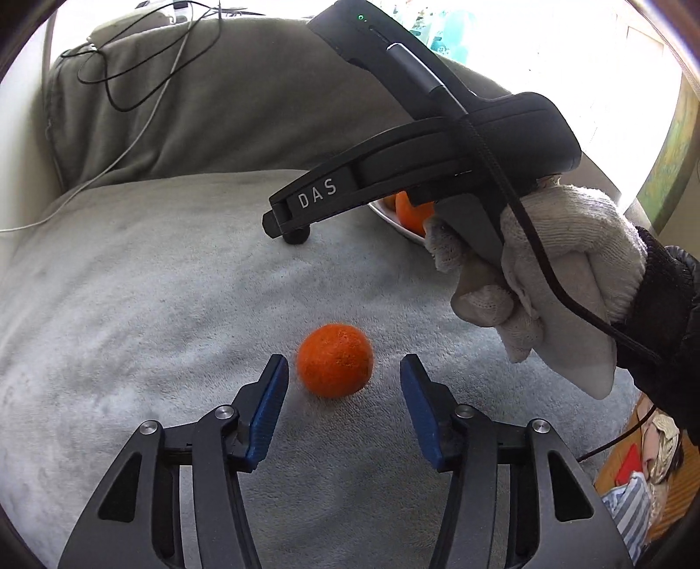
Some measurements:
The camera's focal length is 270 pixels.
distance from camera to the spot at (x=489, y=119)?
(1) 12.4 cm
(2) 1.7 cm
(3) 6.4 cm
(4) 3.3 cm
(3) 6.4 cm
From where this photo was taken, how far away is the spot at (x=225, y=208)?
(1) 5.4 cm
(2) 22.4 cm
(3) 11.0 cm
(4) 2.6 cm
(2) 22.4 cm
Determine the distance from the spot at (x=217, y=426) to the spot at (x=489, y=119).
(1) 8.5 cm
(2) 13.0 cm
(2) 13.0 cm
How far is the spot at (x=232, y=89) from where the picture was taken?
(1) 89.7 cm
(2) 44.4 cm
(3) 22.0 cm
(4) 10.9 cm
(3) 22.0 cm
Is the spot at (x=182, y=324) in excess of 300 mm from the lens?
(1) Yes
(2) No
(2) No
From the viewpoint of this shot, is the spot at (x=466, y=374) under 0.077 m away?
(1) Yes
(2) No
(2) No
